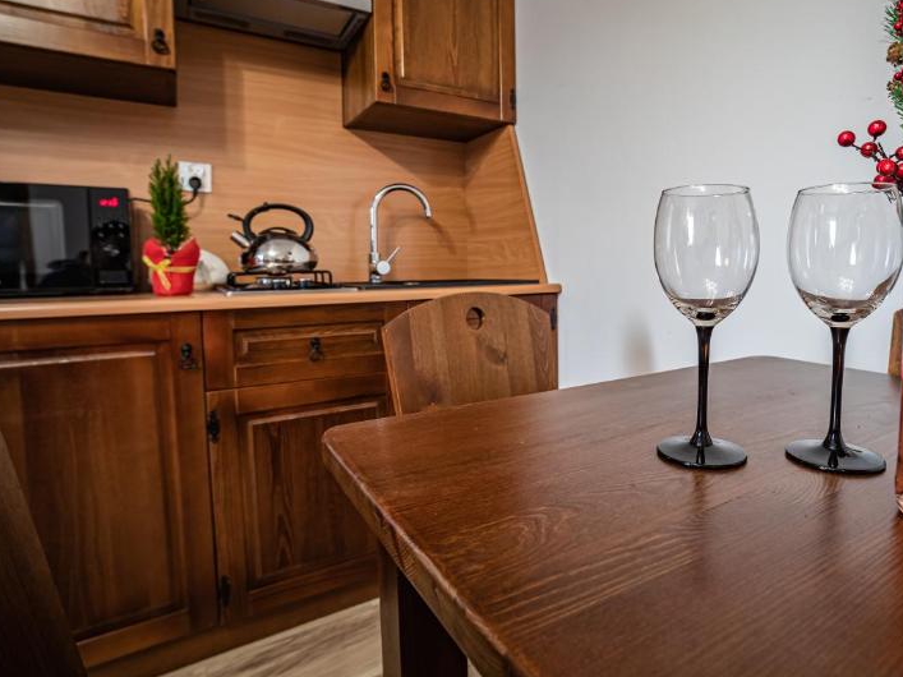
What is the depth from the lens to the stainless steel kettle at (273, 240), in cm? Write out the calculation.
Opposite edges: (230, 236), (313, 236)
Real span across the line of sight ≈ 26.1 cm
Span in the image = 313 − 230 = 83 px
Focal length ≈ 530 px
Distance from the camera = focal length × real span ÷ span in the image = 530 × 26.1 ÷ 83 = 166.7 cm
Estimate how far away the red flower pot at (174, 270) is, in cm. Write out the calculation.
Opposite edges: (156, 239), (156, 295)
Real span across the line of sight ≈ 14.9 cm
Span in the image = 295 − 239 = 56 px
Distance from the camera = focal length × real span ÷ span in the image = 530 × 14.9 ÷ 56 = 141.0 cm
